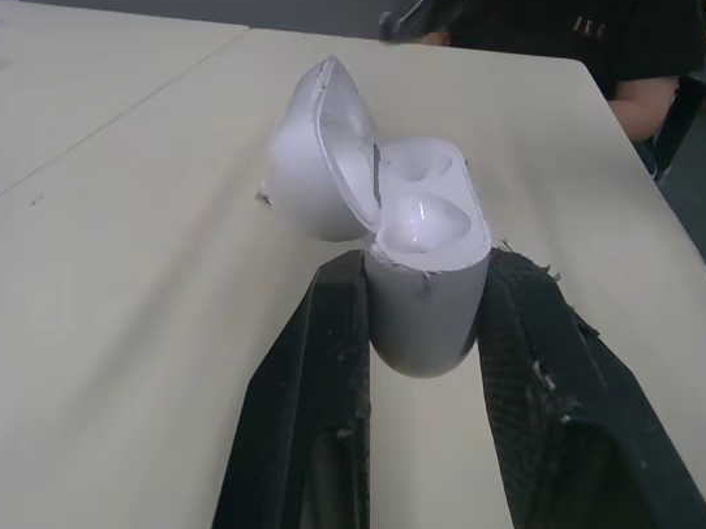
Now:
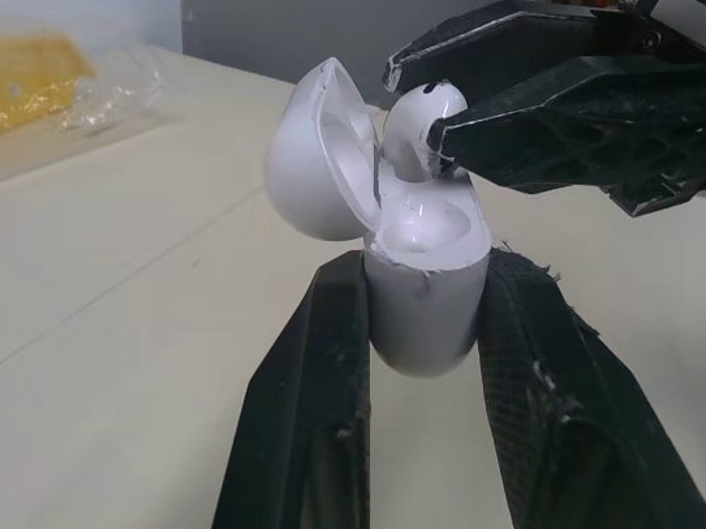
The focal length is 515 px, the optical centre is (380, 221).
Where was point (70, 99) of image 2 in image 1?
out of view
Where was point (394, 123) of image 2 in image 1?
moved
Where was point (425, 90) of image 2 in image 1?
moved
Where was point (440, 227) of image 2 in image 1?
moved
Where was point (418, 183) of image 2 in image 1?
moved
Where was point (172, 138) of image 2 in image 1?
[4, 83]
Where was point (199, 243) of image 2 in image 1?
[40, 180]
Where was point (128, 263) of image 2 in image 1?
out of view
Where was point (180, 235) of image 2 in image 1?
[15, 176]
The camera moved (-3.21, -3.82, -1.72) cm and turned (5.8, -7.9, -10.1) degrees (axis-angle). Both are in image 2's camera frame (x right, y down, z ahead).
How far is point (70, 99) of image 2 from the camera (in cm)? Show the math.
Match in image 1: out of view, so can't triangulate
Depth ≈ 46.0 cm
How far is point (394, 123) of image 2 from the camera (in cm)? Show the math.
Match in image 1: it moved, so can't triangulate
Depth ≈ 9.0 cm
